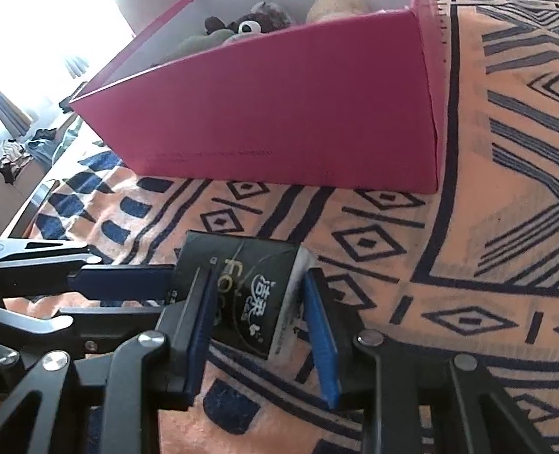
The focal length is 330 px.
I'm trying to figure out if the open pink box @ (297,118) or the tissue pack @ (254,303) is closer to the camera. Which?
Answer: tissue pack
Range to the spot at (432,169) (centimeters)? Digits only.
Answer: 15.2
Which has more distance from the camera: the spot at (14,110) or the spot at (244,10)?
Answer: spot at (14,110)
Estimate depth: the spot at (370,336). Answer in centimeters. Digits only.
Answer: 8.1
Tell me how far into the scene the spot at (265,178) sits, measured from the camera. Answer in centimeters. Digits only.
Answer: 22.1
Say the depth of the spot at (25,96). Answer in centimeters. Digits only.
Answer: 168.0
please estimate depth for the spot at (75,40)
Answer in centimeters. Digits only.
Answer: 179.8
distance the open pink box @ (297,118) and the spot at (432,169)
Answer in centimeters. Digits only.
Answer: 7.5
